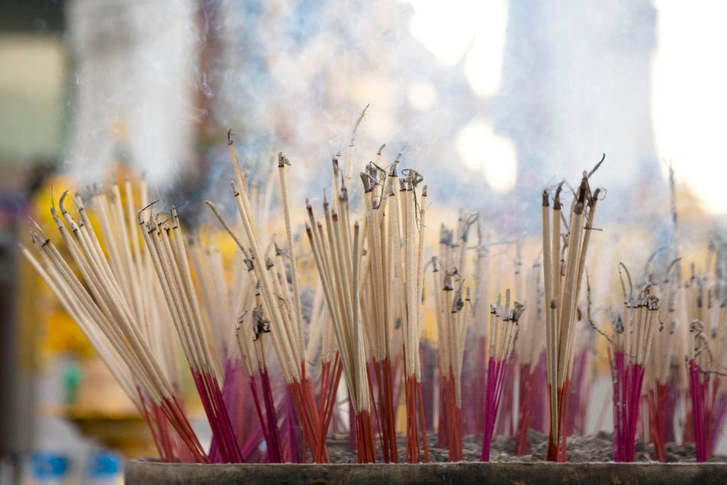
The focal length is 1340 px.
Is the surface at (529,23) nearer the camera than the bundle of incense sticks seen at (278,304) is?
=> No
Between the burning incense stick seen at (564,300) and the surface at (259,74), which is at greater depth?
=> surface at (259,74)
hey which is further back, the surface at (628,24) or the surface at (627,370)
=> surface at (628,24)
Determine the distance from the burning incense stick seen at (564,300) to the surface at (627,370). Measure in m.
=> 0.12
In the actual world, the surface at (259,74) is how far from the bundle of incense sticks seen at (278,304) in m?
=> 0.50
